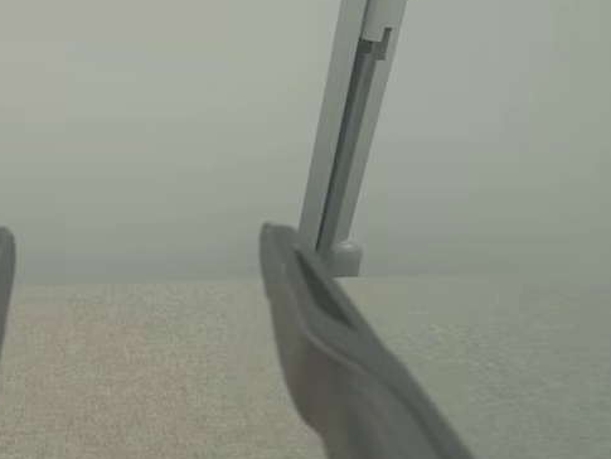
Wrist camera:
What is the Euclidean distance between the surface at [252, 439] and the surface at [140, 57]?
43 centimeters

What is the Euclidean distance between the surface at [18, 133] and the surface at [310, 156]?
33 centimeters

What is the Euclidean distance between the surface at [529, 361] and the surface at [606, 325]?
9 centimeters

